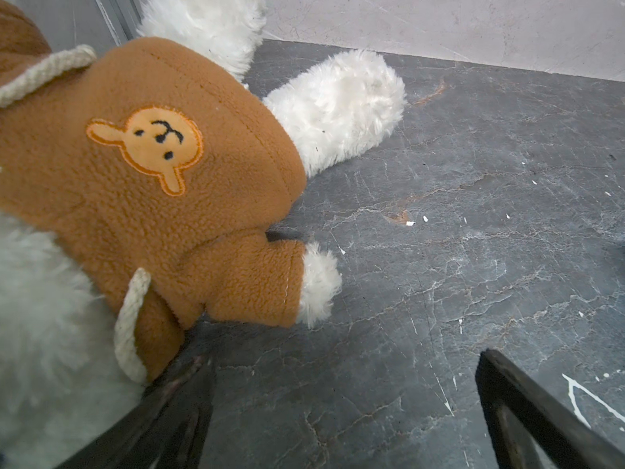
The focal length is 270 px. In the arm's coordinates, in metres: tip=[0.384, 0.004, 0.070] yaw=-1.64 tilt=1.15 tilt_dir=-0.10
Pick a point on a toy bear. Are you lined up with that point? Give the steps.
Toy bear: pixel (223, 202)
Spot straight below the gripper: (337, 400)
Error right in the picture ≈ -0.059 m
Error up in the picture ≈ 0.065 m
Picture right, in the arm's axes = (cos(yaw), sin(yaw)) = (cos(-1.64), sin(-1.64)) = (-0.069, -0.998)
Picture up, in the arm's axes = (-sin(yaw), cos(yaw)) = (0.998, -0.069)
Move = error right × picture right + error up × picture up = -0.059 × (-0.069, -0.998) + 0.065 × (0.998, -0.069) = (0.069, 0.054) m
Goal = tip + move = (0.384, 0.004) + (0.069, 0.054) = (0.453, 0.058) m
Length of the move = √(0.069² + 0.054²) = 0.088 m
Lined up (within 0.02 m)? 0.088 ≥ 0.02, so no
